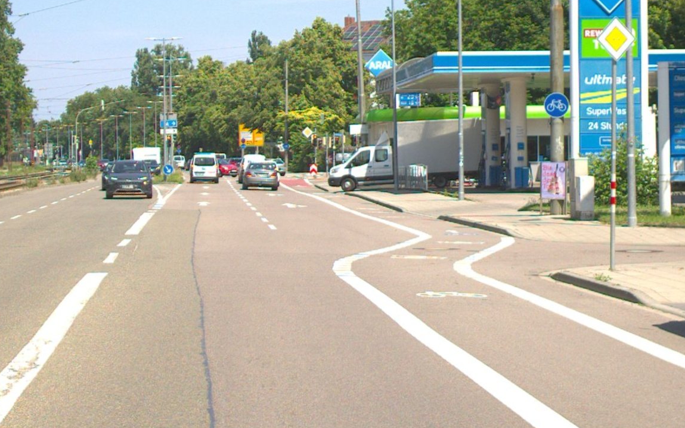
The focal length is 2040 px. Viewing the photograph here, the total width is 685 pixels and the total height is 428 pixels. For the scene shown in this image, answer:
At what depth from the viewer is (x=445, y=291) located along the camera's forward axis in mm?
22884

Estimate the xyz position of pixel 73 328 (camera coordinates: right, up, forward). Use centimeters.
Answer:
(-232, -97, 1752)

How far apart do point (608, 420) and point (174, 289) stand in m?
11.0

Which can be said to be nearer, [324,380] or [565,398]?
[565,398]

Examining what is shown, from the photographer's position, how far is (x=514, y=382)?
13852mm

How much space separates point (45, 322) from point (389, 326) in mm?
3078

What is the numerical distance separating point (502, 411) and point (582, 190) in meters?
37.3

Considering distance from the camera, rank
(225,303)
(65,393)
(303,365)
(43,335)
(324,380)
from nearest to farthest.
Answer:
(65,393) < (324,380) < (303,365) < (43,335) < (225,303)

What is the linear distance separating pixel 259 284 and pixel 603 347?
743 cm

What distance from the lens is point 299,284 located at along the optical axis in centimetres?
2348

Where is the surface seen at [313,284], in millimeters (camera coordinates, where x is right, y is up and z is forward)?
(-337, -807, 23608)

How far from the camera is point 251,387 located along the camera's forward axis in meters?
13.3

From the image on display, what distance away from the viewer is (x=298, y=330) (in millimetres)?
17641

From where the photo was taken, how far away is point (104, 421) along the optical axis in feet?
38.3

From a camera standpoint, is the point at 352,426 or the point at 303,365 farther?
the point at 303,365

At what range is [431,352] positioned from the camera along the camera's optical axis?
15952 millimetres

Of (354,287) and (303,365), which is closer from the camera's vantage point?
(303,365)

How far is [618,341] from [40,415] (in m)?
6.63

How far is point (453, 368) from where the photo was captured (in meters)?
14.7

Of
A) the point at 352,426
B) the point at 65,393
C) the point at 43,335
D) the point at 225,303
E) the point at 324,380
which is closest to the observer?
the point at 352,426

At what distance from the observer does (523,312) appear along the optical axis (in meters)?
19.9

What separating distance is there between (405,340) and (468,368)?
7.27 feet

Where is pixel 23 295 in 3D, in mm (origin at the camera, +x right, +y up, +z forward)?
(-3401, -864, 21717)
